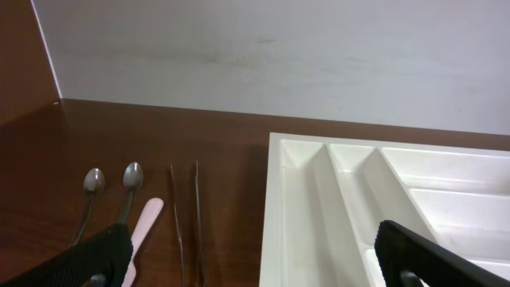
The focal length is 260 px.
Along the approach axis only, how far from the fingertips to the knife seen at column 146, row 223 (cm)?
16.6 centimetres
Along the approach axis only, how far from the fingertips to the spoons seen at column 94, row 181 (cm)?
23.0 centimetres
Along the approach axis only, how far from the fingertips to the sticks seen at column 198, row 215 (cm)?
18.6 centimetres
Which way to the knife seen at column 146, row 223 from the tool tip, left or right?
Left
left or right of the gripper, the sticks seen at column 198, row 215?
Left
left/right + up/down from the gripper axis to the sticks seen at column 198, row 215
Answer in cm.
7.3 centimetres to the left; 15.6 centimetres down
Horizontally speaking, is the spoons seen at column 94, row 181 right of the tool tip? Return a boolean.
False
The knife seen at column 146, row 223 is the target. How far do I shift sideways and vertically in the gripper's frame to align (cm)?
13.3 centimetres to the left; 15.1 centimetres down
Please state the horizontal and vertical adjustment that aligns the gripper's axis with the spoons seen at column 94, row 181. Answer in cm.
22.7 centimetres to the left; 13.4 centimetres down
